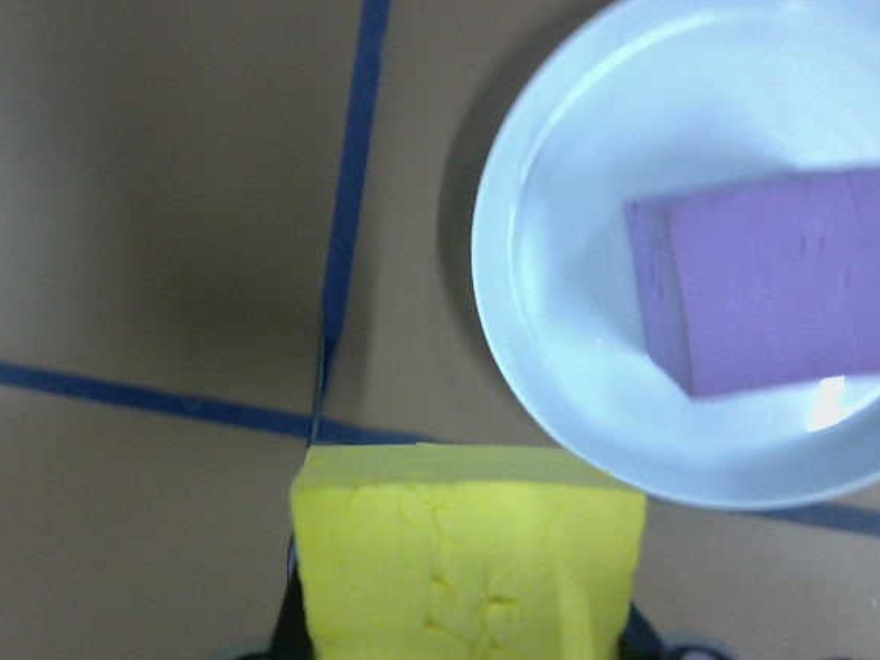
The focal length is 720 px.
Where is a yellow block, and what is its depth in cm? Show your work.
Position in the image: (466, 570)
Edge pixels: (298, 576), (634, 576)
Span in pixels = 634 - 298 = 336 px
Real span ≈ 5.7 cm
Depth = focal length × real span / span in pixels = 720 × 5.7 / 336 = 12.2 cm
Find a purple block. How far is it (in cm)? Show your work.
Position in the image: (772, 284)
Edge pixels: (755, 181), (784, 384)
Span in pixels = √((784 - 755)² + (384 - 181)²) = 205 px
Real span ≈ 5.6 cm
Depth = focal length × real span / span in pixels = 720 × 5.6 / 205 = 19.7 cm
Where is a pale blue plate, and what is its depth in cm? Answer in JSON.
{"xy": [578, 274], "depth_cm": 26.1}
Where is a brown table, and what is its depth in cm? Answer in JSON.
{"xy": [95, 199], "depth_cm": 28.3}
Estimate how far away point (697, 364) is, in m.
0.20
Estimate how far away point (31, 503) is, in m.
0.31
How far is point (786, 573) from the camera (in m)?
0.27
